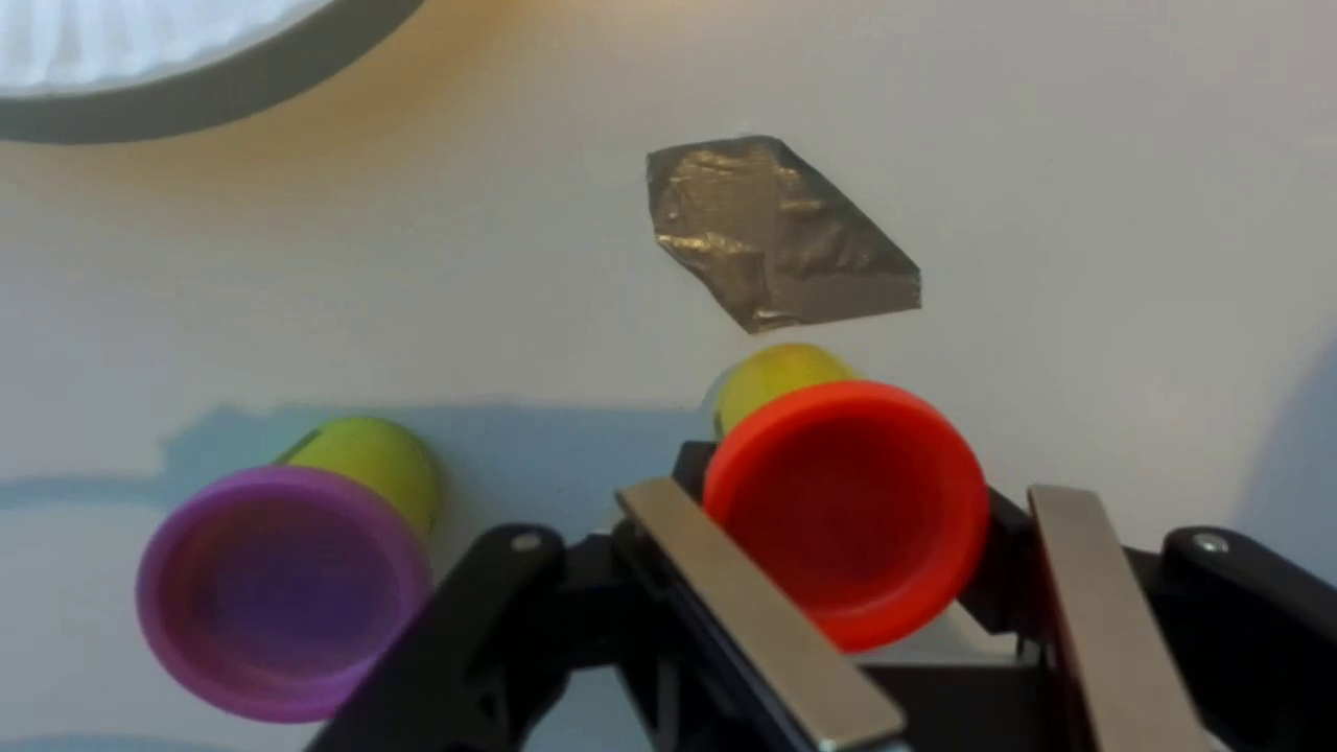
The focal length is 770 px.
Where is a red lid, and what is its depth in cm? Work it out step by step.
Position in the image: (852, 512)
Edges: (767, 405), (954, 598)
Size in the image = sqrt((954 - 767)**2 + (598 - 405)**2) = 269 px
Real size ~ 4.6 cm
Distance = focal length * real size / size in the image = 770 * 4.6 / 269 = 13.2 cm
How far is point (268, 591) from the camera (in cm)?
14.5
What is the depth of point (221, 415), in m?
0.18
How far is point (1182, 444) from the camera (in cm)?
20.9
